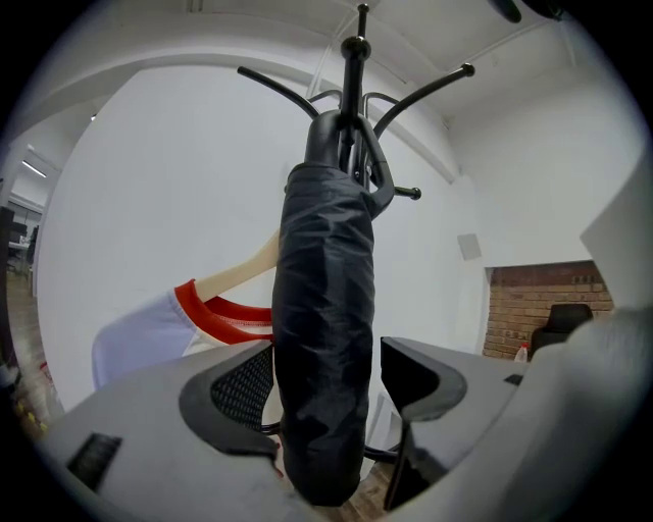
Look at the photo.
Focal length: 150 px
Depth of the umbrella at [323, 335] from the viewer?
Roughly 9.2 centimetres from the viewpoint.
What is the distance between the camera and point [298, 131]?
The camera is 50.3 centimetres from point [298, 131].
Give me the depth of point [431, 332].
74.1 centimetres from the camera.
